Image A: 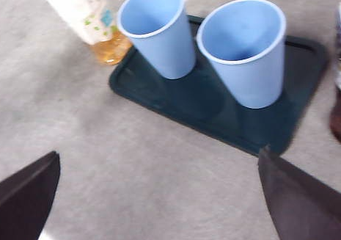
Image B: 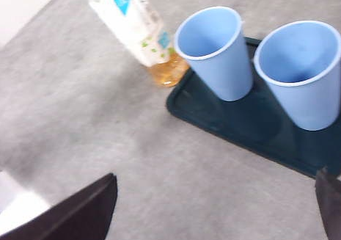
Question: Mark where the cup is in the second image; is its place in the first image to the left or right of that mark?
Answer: left

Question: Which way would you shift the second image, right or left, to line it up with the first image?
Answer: left

